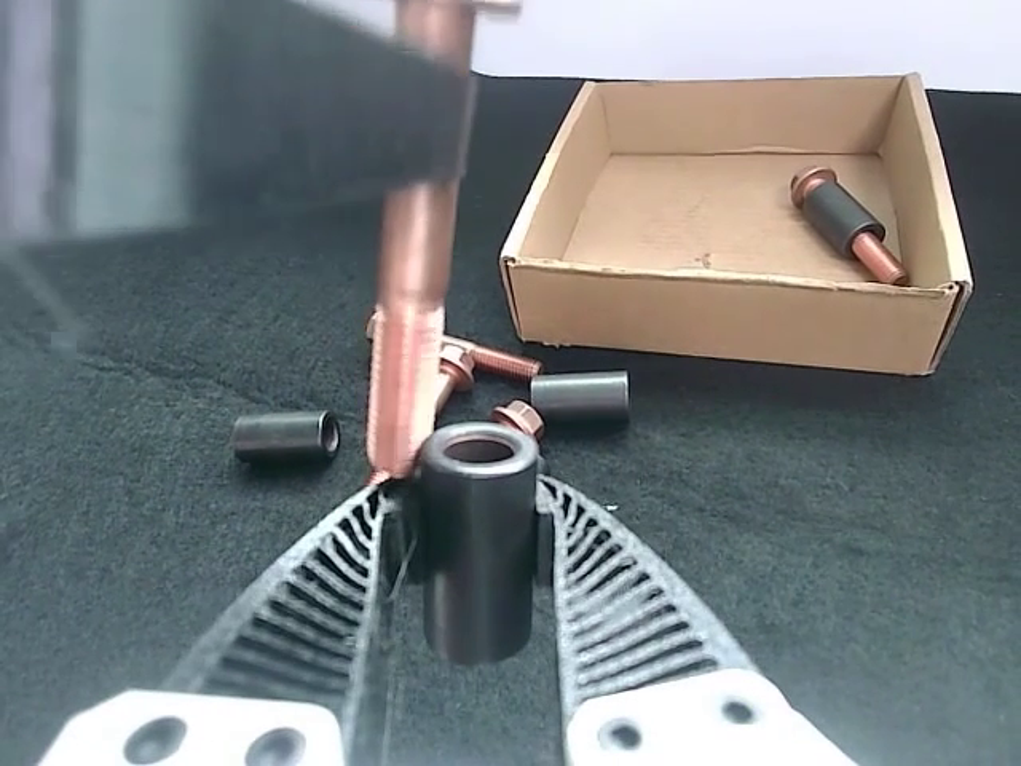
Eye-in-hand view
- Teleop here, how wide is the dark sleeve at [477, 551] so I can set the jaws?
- Around 1.9 cm across.
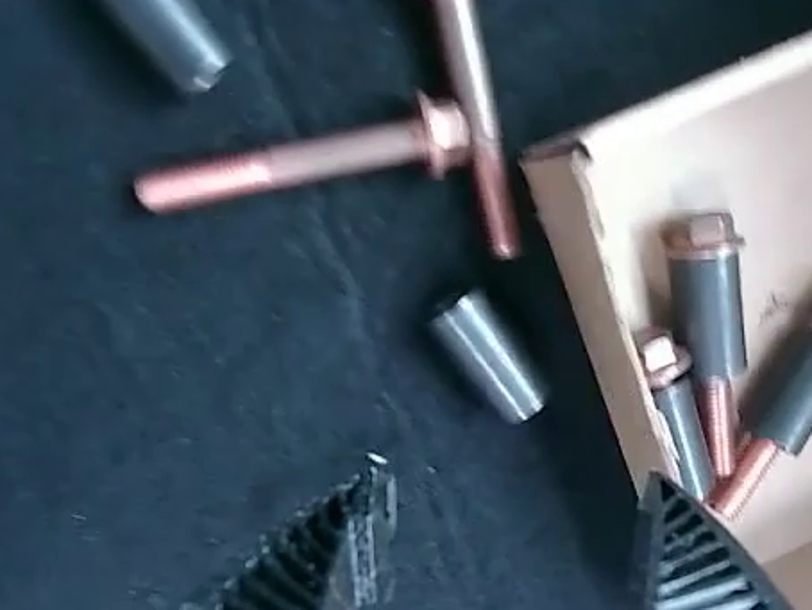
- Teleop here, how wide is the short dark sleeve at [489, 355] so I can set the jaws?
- Around 1.6 cm across.
